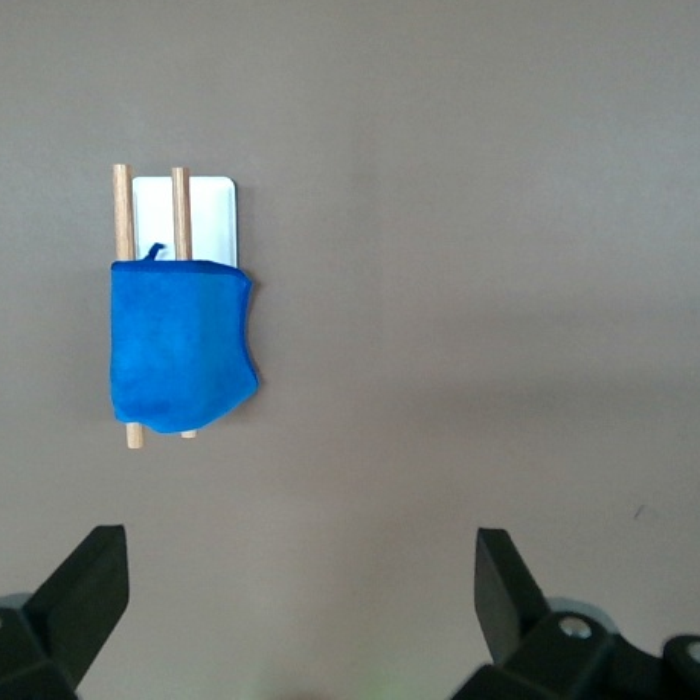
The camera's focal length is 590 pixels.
Prompt: Wider than 0.24 meters? I mean the blue cloth.
Response: no

Prompt: What's the distance to the blue cloth from the camera position? No need to be exact.
Response: 0.53 meters

